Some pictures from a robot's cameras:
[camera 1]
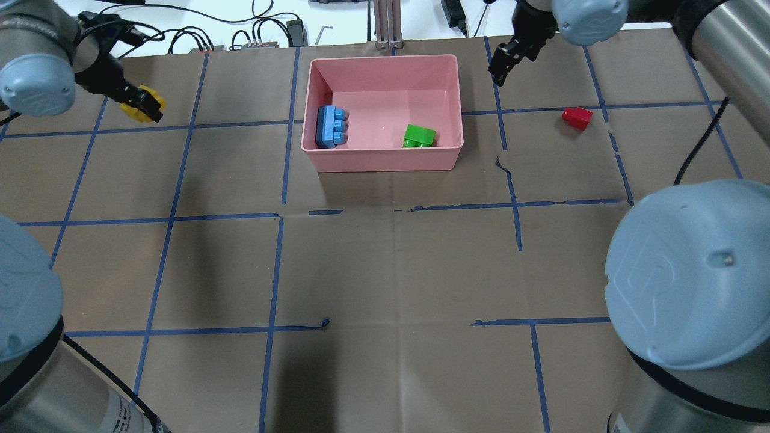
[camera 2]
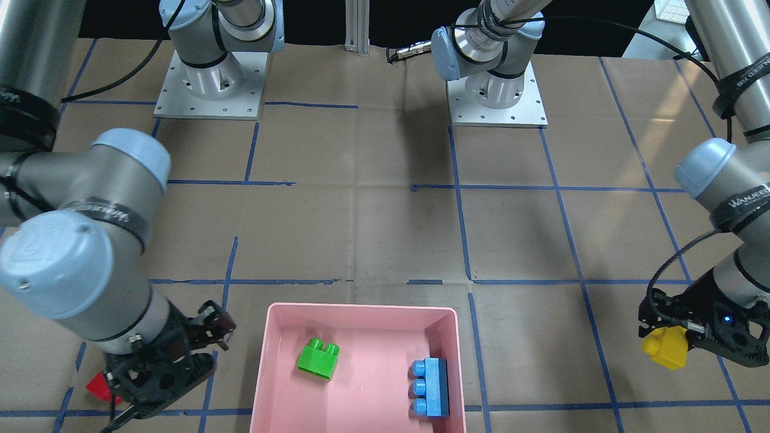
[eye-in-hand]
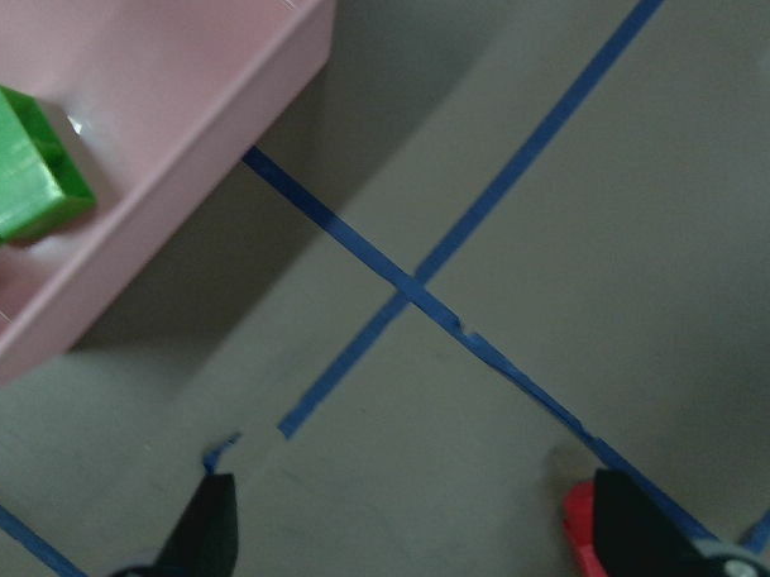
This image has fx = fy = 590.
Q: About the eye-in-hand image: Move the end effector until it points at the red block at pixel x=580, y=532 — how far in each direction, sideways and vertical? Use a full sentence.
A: In the wrist camera view, aligning the jaws with the red block at pixel x=580, y=532 takes a move of 9.4 centimetres right and 8.6 centimetres down.
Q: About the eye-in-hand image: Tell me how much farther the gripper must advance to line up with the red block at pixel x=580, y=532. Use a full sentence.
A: Depth-wise, along the approach, the red block at pixel x=580, y=532 lies in front of the fingers by 12.5 centimetres.
